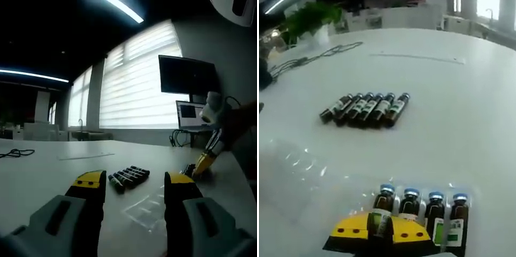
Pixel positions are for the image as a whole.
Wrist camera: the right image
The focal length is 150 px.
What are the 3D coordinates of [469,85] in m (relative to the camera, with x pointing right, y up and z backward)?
(0.175, 0.096, -0.279)

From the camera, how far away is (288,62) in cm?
63.3

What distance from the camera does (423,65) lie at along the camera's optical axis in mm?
355

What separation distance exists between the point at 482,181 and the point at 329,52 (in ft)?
2.264

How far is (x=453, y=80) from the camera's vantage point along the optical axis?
29.4cm

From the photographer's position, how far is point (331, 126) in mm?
227

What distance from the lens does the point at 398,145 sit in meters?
0.188

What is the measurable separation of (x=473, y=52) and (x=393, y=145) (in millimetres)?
520

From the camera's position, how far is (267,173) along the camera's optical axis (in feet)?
0.563

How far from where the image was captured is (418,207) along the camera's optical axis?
0.390 ft

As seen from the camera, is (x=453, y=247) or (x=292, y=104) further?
(x=292, y=104)

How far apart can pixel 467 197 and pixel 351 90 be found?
0.903 ft

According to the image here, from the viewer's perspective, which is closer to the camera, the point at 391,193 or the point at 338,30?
the point at 391,193

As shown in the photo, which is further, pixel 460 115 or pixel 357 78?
pixel 357 78

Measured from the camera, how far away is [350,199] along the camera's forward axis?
0.143 metres

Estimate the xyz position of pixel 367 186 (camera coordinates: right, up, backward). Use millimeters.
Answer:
(-22, -62, -152)

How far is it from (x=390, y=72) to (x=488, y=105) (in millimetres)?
224
